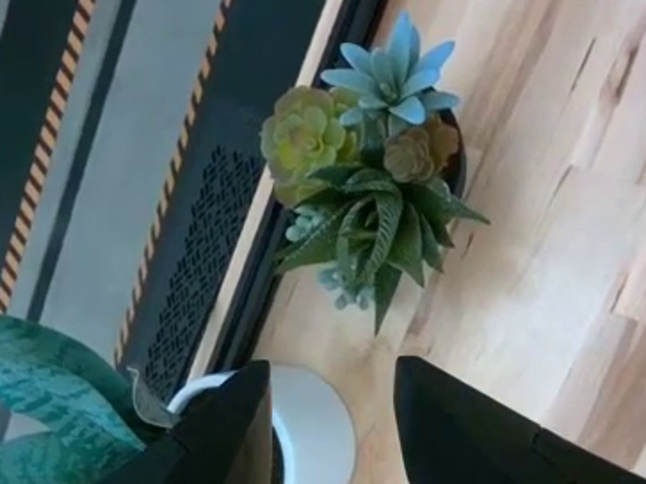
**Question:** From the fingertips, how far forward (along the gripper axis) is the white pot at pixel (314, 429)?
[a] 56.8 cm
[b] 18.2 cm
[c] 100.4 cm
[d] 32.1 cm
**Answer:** b

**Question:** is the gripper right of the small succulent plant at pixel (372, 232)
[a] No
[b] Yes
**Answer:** a

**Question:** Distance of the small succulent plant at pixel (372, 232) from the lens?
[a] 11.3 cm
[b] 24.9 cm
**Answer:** b

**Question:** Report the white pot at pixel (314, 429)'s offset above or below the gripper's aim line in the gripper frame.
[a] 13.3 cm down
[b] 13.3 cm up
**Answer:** a

